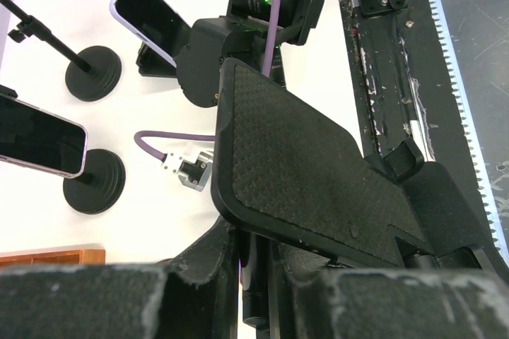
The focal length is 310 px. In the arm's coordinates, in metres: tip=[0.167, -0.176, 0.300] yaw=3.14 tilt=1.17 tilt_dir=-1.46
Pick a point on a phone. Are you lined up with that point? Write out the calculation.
Phone: at (5, 127)
Spot straight below the gripper: (310, 237)
Offset right in the image ~ -0.302 m
Offset up in the image ~ 0.114 m
Image right, in the arm's axes = (cos(yaw), sin(yaw)) = (cos(3.14), sin(3.14)) = (-1.000, 0.002)
Image up, in the arm's axes = (-sin(yaw), cos(yaw)) = (-0.002, -1.000)
Move = offset right * image right + offset up * image up = -0.302 * (-1.000, 0.002) + 0.114 * (-0.002, -1.000) = (0.302, -0.115) m
Target = tip + move = (0.167, -0.176) + (0.302, -0.115) = (0.469, -0.291) m
Distance to move = sqrt(0.302**2 + (-0.115)**2) = 0.323 m
Lined up (within 0.02 m)? 0.323 >= 0.02, so no
